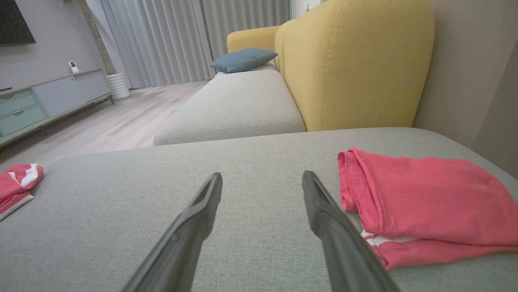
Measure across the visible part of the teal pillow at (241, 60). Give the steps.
Actual size ≈ 52.2 cm
Endpoints: (215, 68), (272, 51)
Apparent size = √((272 - 215)² + (68 - 51)²) = 59 px
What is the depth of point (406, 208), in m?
0.223
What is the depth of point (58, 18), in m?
2.330
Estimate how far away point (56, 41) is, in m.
2.308
